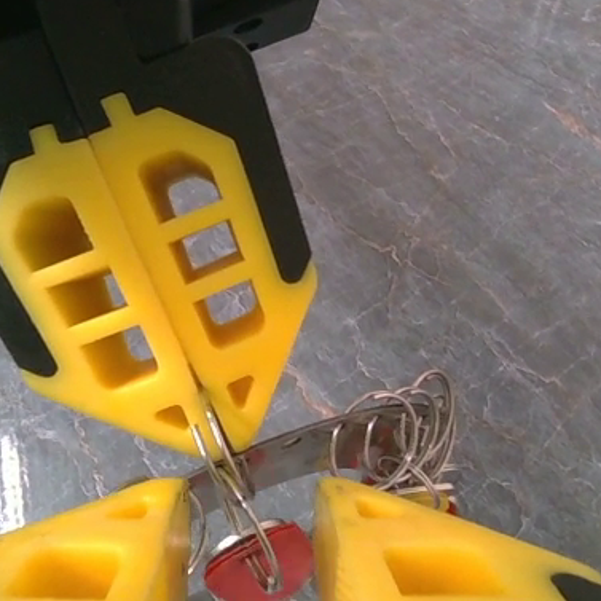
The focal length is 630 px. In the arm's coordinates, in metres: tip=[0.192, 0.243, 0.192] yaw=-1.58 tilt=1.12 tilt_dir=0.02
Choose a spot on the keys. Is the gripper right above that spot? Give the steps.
Keys: pixel (257, 571)
Where the gripper would land: (261, 554)
Offset right in the image ≈ -0.001 m
Offset up in the image ≈ -0.002 m
Image right, in the arm's axes = (cos(yaw), sin(yaw)) = (cos(-1.58), sin(-1.58)) = (-0.009, -1.000)
Image up, in the arm's axes = (-sin(yaw), cos(yaw)) = (1.000, -0.009)
Move = offset right * image right + offset up * image up = -0.001 * (-0.009, -1.000) + (-0.002) * (1.000, -0.009) = (-0.002, 0.001) m
New position = tip + move = (0.192, 0.243) + (-0.002, 0.001) = (0.190, 0.244) m
Distance to move = sqrt((-0.002)^2 + 0.001^2) = 0.002 m
Lined up (within 0.02 m)? 0.002 < 0.02, so yes
